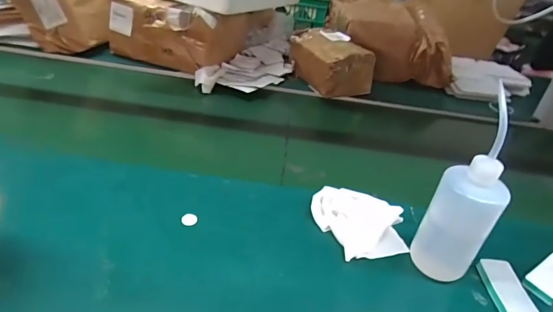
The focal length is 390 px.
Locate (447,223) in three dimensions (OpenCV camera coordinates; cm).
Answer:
(21.1, 8.3, 47.5)

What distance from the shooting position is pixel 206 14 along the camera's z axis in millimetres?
852

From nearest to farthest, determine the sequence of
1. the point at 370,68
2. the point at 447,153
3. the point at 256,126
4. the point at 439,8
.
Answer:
the point at 447,153 < the point at 370,68 < the point at 256,126 < the point at 439,8

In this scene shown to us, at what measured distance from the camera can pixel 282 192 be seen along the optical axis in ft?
2.030

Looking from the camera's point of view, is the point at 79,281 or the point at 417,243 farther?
the point at 417,243

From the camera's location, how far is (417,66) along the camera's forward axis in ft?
3.463

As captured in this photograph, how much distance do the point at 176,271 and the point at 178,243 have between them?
0.045m

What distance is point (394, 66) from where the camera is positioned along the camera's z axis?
106.3cm

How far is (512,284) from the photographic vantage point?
1.648 feet

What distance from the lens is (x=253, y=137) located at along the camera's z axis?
3.602 ft

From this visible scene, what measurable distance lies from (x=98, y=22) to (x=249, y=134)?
0.480 meters

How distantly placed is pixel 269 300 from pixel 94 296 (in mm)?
199

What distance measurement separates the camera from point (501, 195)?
449 millimetres

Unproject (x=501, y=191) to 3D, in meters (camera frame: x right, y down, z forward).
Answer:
(0.262, 0.042, 0.449)

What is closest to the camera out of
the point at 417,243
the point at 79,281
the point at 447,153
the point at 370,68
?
the point at 79,281

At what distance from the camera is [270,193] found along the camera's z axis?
2.009 feet

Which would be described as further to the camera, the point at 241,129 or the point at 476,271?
the point at 241,129

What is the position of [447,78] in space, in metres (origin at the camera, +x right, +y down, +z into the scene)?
(0.462, -0.209, 1.039)

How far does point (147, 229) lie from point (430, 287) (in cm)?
38.7

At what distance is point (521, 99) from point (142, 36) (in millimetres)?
1100

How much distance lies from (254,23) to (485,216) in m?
0.879

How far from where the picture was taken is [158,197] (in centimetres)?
57.7
